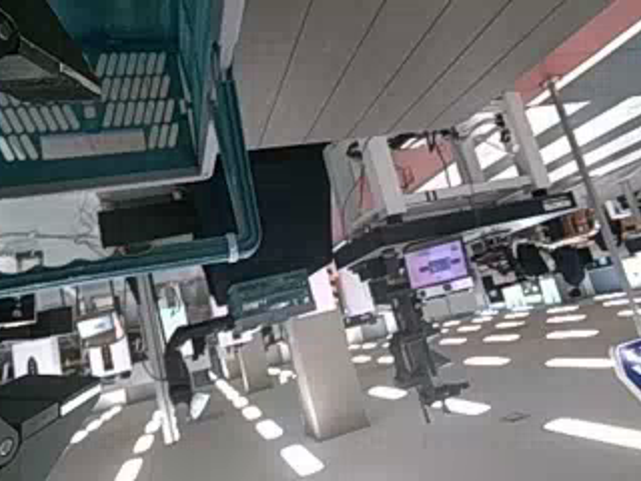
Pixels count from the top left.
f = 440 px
Q1. Report the depth value at pixel (x=521, y=153). Use centimetres.
A1. 220.2cm

Q2. Need depth of pixel (x=171, y=171) from the camera. Use centimetres.
A2. 40.9cm

Q3. depth of pixel (x=365, y=93) relative to pixel (x=257, y=45), how much more
Use centimetres.
A3. 16.4cm

Q4. What's the 3D distance pixel (x=187, y=169) to pixel (x=257, y=45) in centimetres?
A4. 18.8cm

